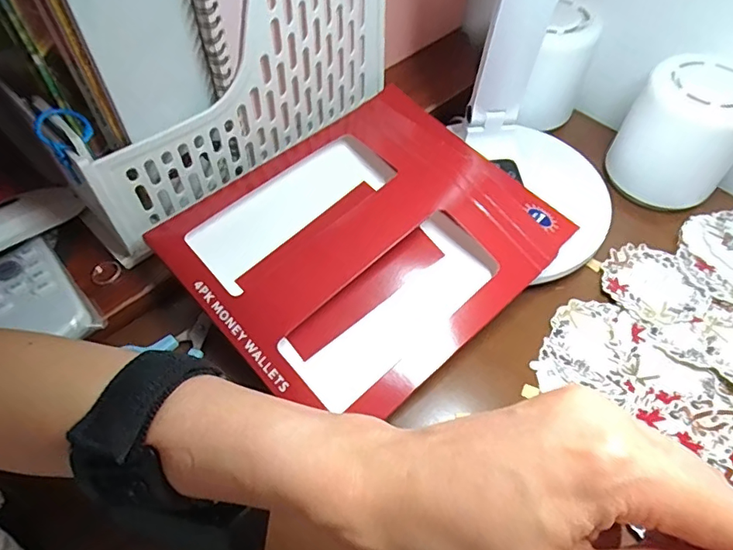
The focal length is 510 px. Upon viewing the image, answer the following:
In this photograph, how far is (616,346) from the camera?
343 millimetres

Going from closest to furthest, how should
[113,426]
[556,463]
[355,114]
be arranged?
[556,463]
[113,426]
[355,114]

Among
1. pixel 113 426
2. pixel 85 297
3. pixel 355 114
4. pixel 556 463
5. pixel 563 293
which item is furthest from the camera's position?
pixel 355 114

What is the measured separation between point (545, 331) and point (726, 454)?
122 mm

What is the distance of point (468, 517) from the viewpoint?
145mm

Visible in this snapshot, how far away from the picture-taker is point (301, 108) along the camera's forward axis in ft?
1.295

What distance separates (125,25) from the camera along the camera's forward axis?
271 mm

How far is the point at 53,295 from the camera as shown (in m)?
0.330

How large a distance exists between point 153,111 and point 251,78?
0.217 feet

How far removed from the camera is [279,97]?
36.9 centimetres

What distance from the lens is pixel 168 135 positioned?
1.043 ft

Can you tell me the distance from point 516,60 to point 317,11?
14.2cm

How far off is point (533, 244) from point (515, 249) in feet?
0.049

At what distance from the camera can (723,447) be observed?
297 mm

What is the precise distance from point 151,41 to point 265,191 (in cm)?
11.4

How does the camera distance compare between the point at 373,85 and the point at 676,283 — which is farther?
the point at 373,85

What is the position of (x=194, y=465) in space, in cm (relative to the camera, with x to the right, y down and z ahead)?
(-5.9, 6.5, 17.1)

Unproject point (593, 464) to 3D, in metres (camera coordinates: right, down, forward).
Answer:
(0.062, 0.052, 0.138)

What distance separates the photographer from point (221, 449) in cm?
16.9

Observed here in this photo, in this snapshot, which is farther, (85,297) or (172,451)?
(85,297)

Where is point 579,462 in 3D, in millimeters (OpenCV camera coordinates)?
(59, 52, 140)

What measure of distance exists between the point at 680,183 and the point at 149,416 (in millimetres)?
413

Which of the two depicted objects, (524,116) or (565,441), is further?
(524,116)
